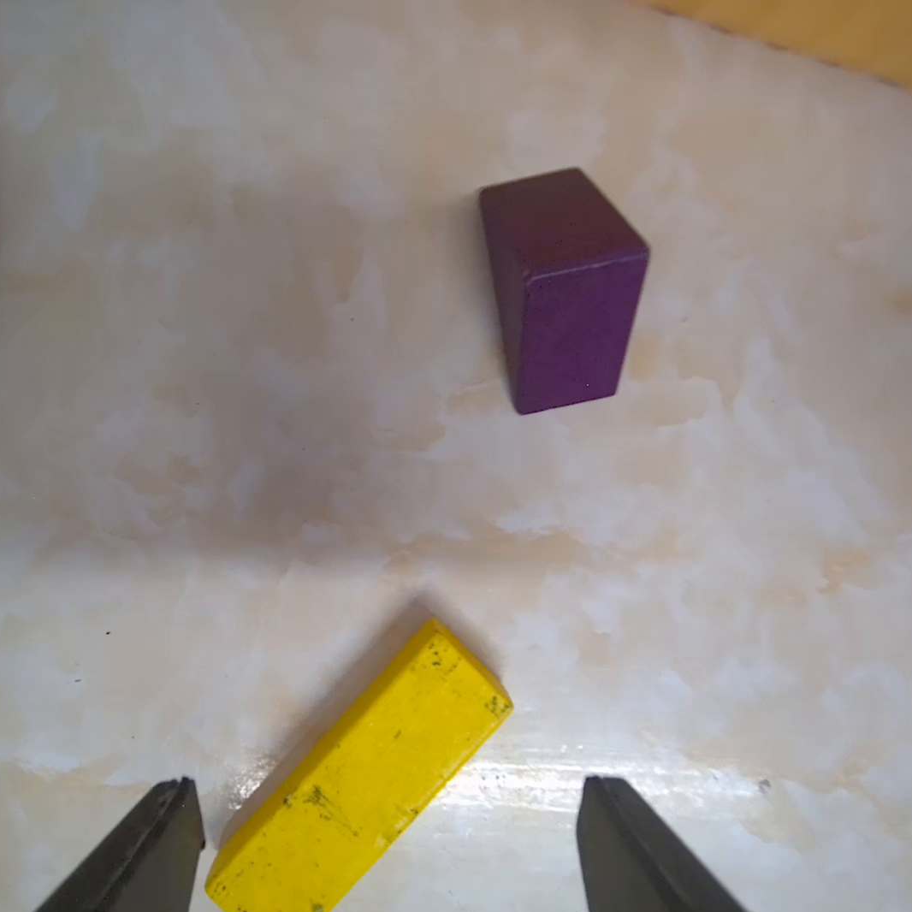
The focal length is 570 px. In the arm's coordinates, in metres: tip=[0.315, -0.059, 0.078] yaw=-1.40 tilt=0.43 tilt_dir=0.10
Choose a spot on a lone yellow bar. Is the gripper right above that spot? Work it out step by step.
Lone yellow bar: pixel (361, 788)
Spot straight below the gripper: (377, 691)
Error right in the picture ≈ -0.004 m
Error up in the picture ≈ -0.025 m
Picture right, in the arm's axes = (cos(yaw), sin(yaw)) = (cos(-1.40), sin(-1.40)) = (0.170, -0.985)
Picture up, in the arm's axes = (-sin(yaw), cos(yaw)) = (0.985, 0.170)
Move = error right * picture right + error up * picture up = -0.004 * (0.170, -0.985) + (-0.025) * (0.985, 0.170) = (-0.025, 0.000) m
New position = tip + move = (0.315, -0.059) + (-0.025, 0.000) = (0.290, -0.059) m
Distance to move = sqrt((-0.025)^2 + 0.000^2) = 0.025 m
Lined up (within 0.02 m)? 0.025 >= 0.02, so no
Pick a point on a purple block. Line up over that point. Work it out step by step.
Purple block: pixel (564, 285)
Spot straight below the gripper: (377, 691)
Error right in the picture ≈ 0.042 m
Error up in the picture ≈ 0.092 m
Picture right, in the arm's axes = (cos(yaw), sin(yaw)) = (cos(-1.40), sin(-1.40)) = (0.170, -0.985)
Picture up, in the arm's axes = (-sin(yaw), cos(yaw)) = (0.985, 0.170)
Move = error right * picture right + error up * picture up = 0.042 * (0.170, -0.985) + 0.092 * (0.985, 0.170) = (0.098, -0.026) m
New position = tip + move = (0.315, -0.059) + (0.098, -0.026) = (0.413, -0.085) m
Distance to move = sqrt(0.098^2 + (-0.026)^2) = 0.101 m
Lined up already (within 0.02 m)? 0.101 >= 0.02, so no
